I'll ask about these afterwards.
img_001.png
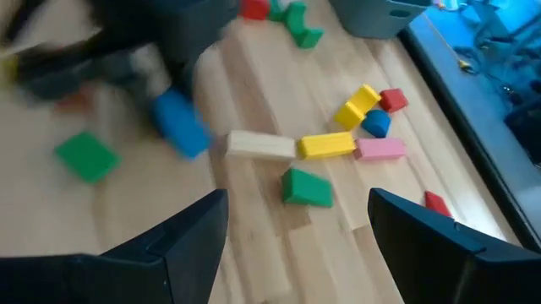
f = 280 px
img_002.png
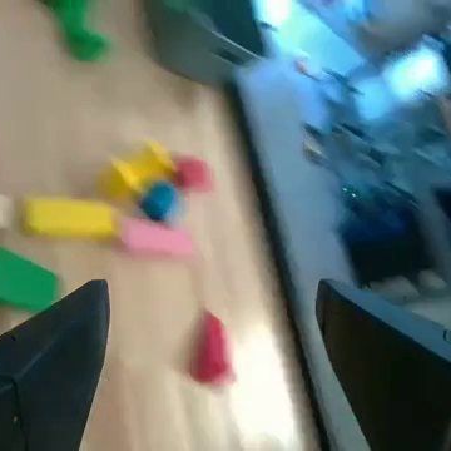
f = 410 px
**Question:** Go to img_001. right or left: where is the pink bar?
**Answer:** right

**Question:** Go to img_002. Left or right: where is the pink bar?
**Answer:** left

